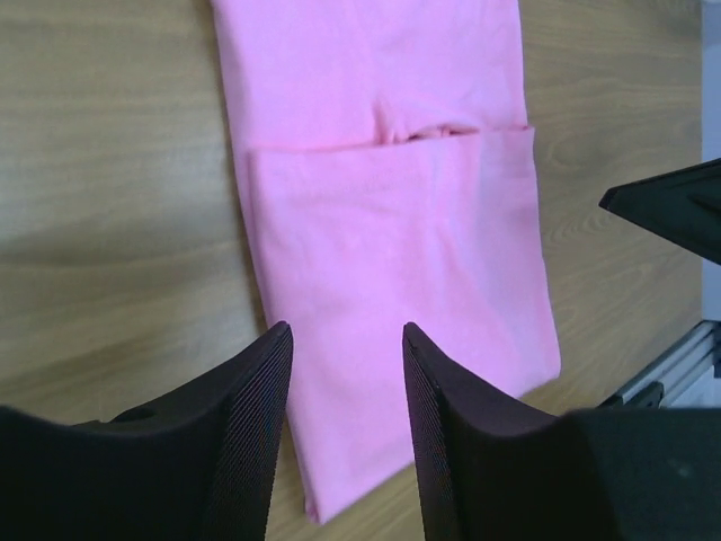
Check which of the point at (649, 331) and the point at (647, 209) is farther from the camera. the point at (649, 331)
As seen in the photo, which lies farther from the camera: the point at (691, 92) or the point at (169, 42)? the point at (691, 92)
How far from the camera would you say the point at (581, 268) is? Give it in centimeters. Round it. approximately 41 cm
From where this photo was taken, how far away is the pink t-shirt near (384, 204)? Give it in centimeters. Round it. approximately 26 cm
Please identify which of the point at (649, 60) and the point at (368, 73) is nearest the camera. the point at (368, 73)
